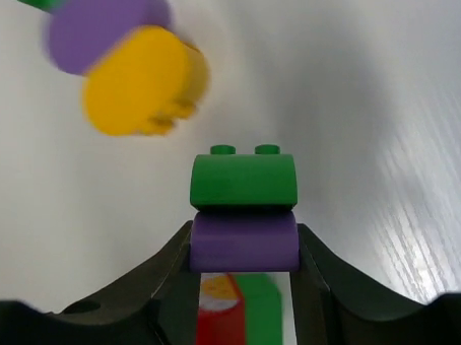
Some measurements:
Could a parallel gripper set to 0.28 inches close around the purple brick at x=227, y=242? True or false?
false
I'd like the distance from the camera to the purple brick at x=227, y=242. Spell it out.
five inches
